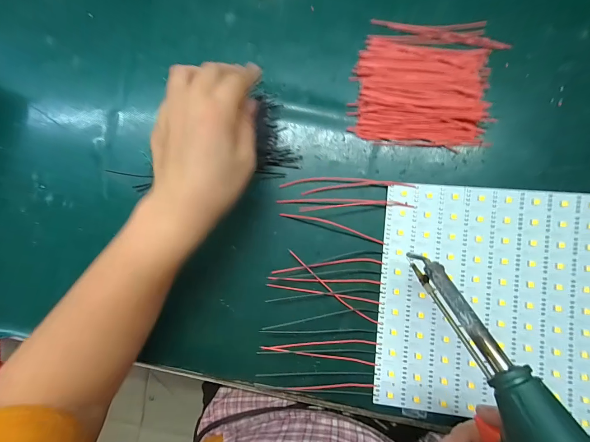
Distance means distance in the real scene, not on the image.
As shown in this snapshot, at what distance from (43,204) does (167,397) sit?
1.120m

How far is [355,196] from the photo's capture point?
0.968 feet

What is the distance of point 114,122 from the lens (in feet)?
1.079

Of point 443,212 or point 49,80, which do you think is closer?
point 443,212

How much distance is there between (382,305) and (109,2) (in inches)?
18.36

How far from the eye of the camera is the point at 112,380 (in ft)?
0.831

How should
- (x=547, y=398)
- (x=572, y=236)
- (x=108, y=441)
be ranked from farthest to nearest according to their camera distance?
1. (x=108, y=441)
2. (x=572, y=236)
3. (x=547, y=398)

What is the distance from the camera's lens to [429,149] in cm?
29.1

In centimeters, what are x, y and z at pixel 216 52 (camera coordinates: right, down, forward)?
(-8.7, -18.7, 32.2)

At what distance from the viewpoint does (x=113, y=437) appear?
1.085 metres

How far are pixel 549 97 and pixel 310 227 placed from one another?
0.262 metres

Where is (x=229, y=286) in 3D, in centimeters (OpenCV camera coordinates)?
(-6.8, 6.8, 30.2)

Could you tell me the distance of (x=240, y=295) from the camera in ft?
0.990

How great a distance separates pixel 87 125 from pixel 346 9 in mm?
317

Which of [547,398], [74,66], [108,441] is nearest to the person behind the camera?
[547,398]

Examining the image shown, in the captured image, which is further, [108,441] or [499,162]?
[108,441]

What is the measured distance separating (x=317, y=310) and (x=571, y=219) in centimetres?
25.1

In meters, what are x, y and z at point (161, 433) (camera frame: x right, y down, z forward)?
(-0.522, 0.829, 1.129)

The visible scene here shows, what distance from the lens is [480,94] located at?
0.281m

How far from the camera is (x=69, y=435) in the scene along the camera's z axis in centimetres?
19.7

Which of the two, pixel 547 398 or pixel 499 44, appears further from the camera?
pixel 499 44

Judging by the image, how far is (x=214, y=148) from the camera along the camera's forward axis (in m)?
0.214

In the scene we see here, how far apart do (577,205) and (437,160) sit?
0.129 meters
